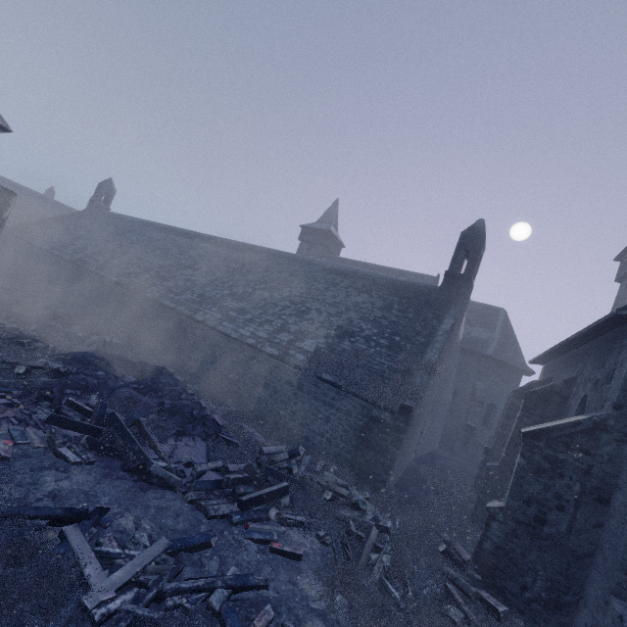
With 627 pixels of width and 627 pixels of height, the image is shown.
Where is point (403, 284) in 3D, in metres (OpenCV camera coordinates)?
(5.07, -1.63, 17.72)

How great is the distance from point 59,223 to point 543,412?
43884mm

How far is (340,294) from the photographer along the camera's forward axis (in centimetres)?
1720

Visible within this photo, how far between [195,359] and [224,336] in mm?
2087

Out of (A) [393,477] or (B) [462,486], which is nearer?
(A) [393,477]

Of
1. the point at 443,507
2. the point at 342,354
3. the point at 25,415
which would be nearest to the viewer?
the point at 25,415

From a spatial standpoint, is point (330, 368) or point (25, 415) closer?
point (25, 415)

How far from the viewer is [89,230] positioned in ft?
101

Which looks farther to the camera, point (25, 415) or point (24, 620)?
point (25, 415)

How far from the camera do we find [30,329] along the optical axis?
505 inches

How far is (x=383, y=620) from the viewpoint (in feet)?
17.5

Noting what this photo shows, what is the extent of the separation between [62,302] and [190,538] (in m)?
23.8

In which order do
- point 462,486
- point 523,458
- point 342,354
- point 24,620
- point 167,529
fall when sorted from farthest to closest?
point 462,486 → point 342,354 → point 523,458 → point 167,529 → point 24,620

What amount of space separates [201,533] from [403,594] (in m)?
4.08

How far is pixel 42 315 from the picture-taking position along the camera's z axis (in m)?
15.7

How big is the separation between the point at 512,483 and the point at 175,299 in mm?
17207

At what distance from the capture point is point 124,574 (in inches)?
176

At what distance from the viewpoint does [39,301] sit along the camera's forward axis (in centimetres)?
1848

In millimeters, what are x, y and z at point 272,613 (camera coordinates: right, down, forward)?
(-622, 4595, 4797)

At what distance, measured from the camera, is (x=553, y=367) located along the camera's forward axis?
47.8 feet

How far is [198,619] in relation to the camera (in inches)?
165

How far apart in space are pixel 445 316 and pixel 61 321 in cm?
1904

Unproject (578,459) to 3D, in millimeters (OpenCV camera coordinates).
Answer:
(5488, 3033, 6492)
